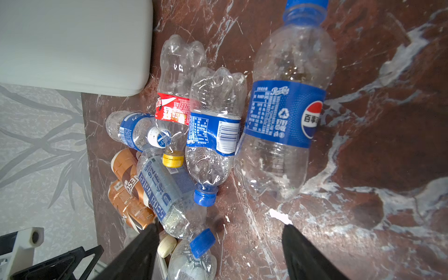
Prompt: Tap the Pepsi bottle at pixel (286, 116) on its left side, camera view. Does the Pepsi bottle at pixel (286, 116) end up farther or closer, relative to the red-label bottle at pixel (173, 109)?
Response: farther

Prompt: If the arm slides the red-label bottle at pixel (173, 109) to the right in the image, does that move it away from or toward the Pepsi bottle at pixel (286, 116)?
Response: toward

